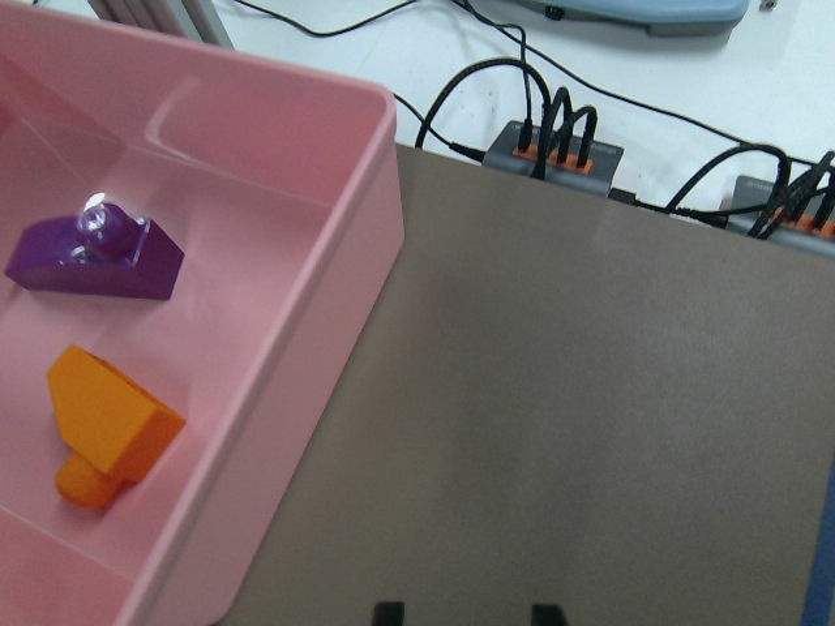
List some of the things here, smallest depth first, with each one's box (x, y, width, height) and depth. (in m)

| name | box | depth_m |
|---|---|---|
| orange plastic block | [47, 346, 138, 161] | 0.283 |
| purple plastic block | [5, 193, 179, 107] | 0.302 |
| pink plastic bin | [0, 0, 403, 626] | 0.361 |
| black cable | [531, 86, 42, 94] | 0.380 |
| black cable | [663, 143, 128, 76] | 0.384 |
| black cable | [557, 106, 41, 62] | 0.394 |
| black cable | [609, 186, 226, 42] | 0.411 |
| orange plastic block | [513, 145, 81, 28] | 0.444 |

